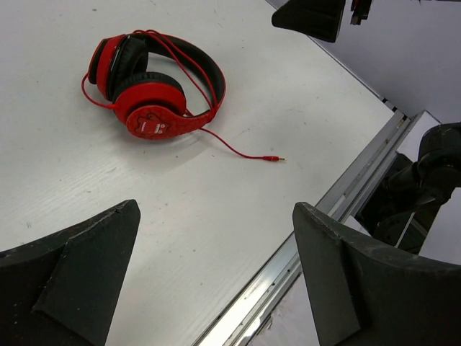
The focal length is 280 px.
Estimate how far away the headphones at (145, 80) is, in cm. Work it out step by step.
Real size ≈ 16.9 cm
Edge pixels: (93, 54), (214, 115)
Size in the image = √((214 - 93)² + (115 - 54)²) = 136 px
Distance = focal length · real size / size in the image = 280 · 16.9 / 136 = 34.8 cm
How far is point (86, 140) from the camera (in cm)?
35.5
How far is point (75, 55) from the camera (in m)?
0.414
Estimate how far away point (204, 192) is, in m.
0.372
